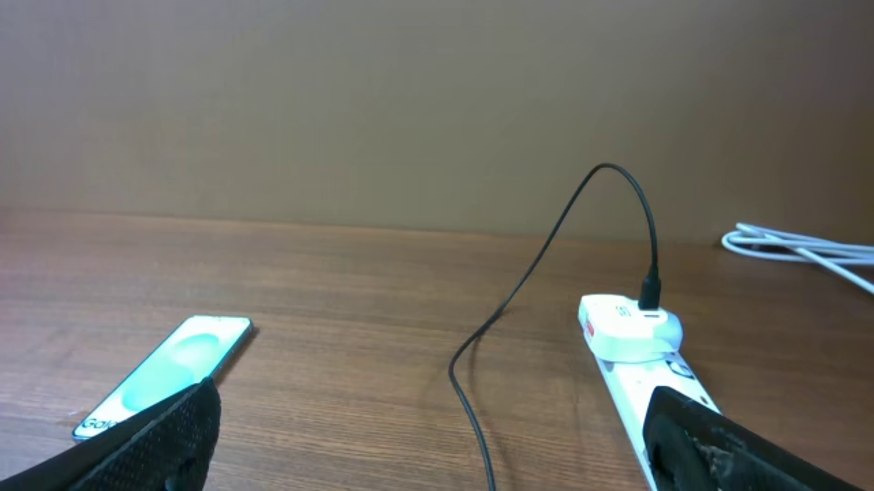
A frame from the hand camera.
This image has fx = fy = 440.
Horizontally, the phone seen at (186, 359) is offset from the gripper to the left.
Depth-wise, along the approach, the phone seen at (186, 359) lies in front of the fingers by 23.1 cm.
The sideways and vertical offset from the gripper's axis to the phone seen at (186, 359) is 21.4 cm left and 17.7 cm down.
